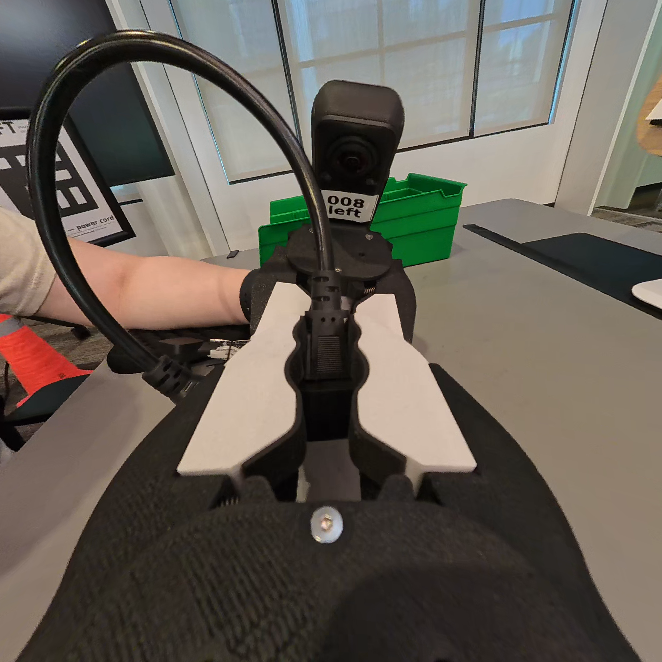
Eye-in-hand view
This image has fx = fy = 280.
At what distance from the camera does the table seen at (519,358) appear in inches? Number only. 9.3
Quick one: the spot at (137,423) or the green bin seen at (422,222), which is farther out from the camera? green bin seen at (422,222)
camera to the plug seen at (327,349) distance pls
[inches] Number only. 5.2
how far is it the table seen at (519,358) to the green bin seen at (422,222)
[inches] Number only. 9.1
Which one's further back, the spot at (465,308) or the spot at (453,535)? spot at (465,308)
